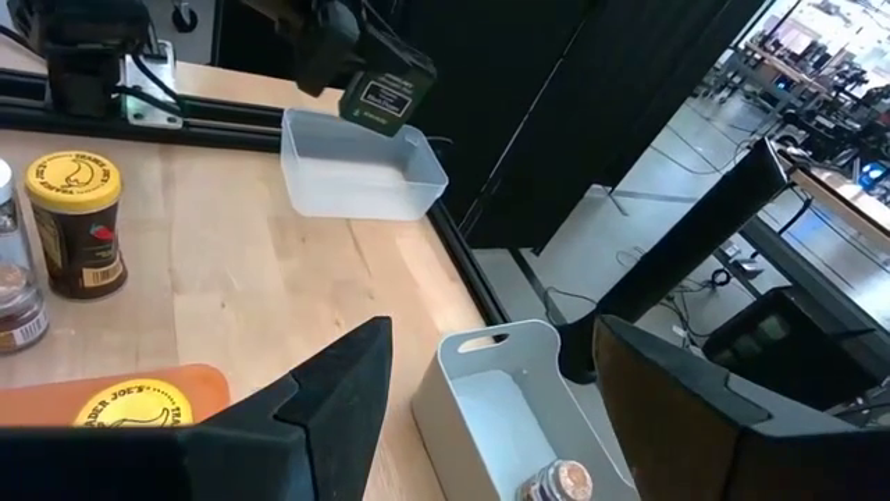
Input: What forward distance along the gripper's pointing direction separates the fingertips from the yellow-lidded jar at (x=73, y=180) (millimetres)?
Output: 190 millimetres
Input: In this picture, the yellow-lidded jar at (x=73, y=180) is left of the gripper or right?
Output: Left
